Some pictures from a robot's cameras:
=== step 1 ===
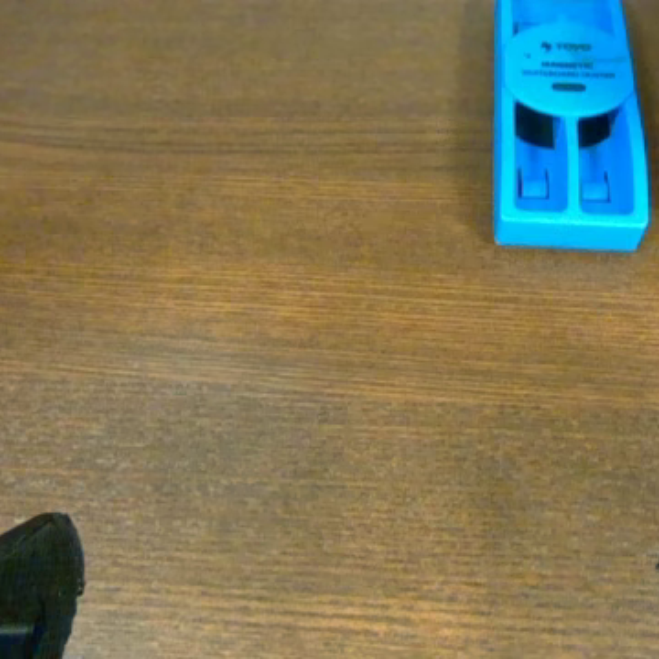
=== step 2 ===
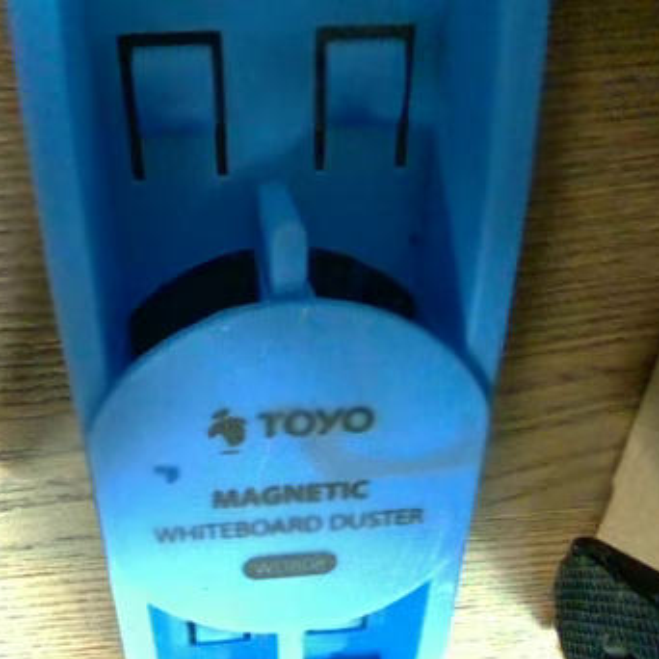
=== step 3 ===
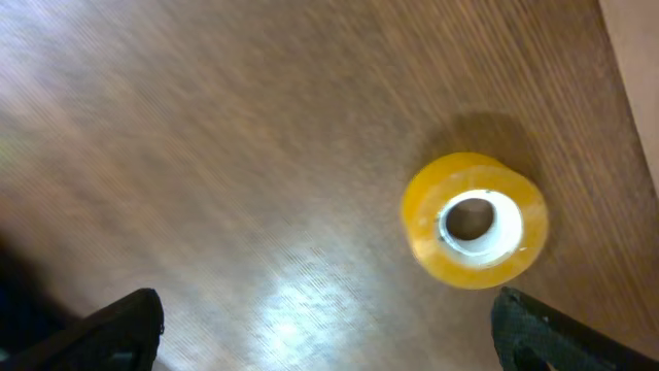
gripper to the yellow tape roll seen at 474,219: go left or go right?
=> right
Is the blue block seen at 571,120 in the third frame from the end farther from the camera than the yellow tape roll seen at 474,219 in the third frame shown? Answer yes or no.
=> yes
